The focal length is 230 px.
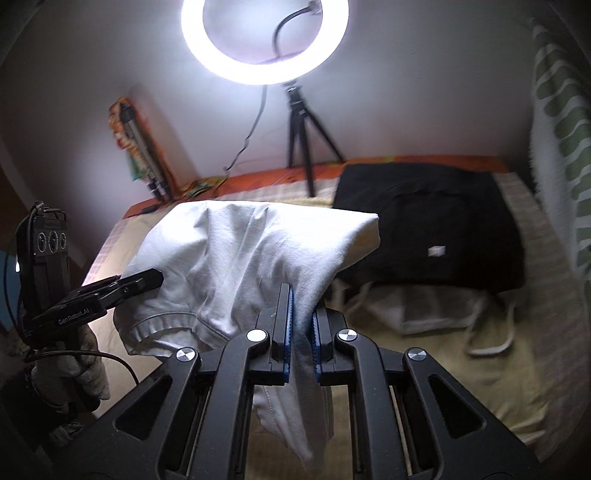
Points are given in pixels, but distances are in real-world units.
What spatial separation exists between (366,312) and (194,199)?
0.470 meters

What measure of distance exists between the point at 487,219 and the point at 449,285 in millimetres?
90

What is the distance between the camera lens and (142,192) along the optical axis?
0.649 meters

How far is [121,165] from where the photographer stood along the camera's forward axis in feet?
1.827

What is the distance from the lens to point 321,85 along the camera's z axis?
377 millimetres

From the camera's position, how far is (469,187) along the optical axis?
0.229 m

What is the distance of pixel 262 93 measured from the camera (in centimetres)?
39.2

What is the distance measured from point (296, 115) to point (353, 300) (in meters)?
0.322

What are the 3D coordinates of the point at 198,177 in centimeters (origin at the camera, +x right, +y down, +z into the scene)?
(-27.6, -16.1, 58.6)

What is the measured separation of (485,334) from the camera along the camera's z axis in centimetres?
18.3

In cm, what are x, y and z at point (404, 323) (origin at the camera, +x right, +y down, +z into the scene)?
(11.6, 9.6, 22.1)

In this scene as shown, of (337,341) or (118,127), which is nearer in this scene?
(337,341)

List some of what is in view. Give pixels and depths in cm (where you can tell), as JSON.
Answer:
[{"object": "black garment", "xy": [436, 229], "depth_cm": 21.4}, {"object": "small tripod", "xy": [303, 135], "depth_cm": 39.1}, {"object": "lit ring lamp", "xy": [264, 44]}]

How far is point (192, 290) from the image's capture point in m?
0.186

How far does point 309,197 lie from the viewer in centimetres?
41.6

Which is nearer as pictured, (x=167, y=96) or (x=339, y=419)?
(x=339, y=419)

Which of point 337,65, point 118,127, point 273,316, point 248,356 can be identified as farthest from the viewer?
point 118,127

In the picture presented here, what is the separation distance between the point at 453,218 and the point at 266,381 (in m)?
0.243
